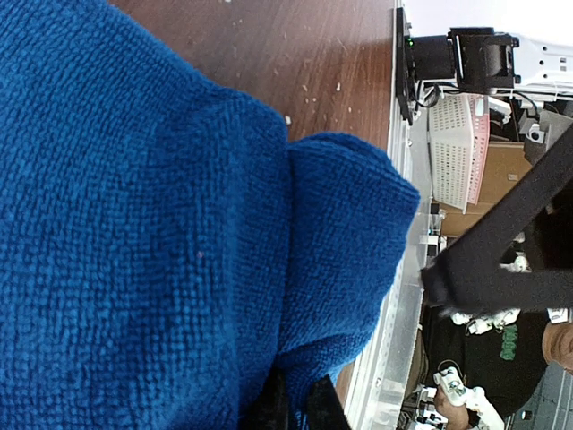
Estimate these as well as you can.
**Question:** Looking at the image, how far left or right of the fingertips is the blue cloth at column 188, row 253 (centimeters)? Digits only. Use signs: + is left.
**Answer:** +1.9

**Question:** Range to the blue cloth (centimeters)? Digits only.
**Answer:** 4.8

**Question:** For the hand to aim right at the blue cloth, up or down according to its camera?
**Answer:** up

